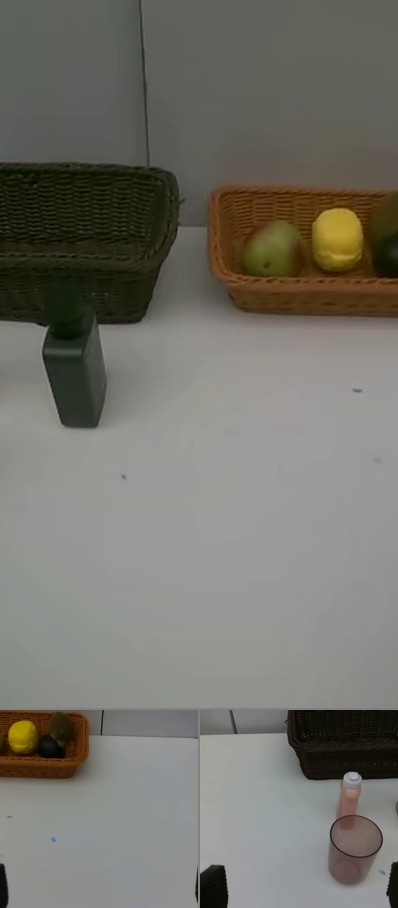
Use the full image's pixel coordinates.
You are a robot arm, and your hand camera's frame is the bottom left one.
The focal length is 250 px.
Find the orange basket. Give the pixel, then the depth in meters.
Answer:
[24, 765], 0.487 meters

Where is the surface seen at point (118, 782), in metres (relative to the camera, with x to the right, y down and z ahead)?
(0.042, -0.057, 0.545)

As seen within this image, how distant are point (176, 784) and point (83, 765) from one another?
0.697 ft

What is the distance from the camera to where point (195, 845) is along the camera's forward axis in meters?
0.45

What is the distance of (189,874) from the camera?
16.07 inches

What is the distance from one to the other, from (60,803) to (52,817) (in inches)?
1.52

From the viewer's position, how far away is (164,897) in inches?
14.96

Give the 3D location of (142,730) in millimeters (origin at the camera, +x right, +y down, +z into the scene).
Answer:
(115, -207, 662)

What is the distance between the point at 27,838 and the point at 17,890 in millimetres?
95

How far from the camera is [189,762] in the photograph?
1.985 feet

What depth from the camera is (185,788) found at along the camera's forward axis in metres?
0.54

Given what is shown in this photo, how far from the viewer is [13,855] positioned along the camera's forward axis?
414mm

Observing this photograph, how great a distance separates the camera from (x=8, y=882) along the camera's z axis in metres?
0.38

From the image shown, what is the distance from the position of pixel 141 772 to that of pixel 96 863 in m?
0.26

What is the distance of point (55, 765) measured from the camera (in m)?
0.49

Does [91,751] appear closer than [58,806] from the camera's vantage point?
No

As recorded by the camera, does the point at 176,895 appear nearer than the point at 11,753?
Yes
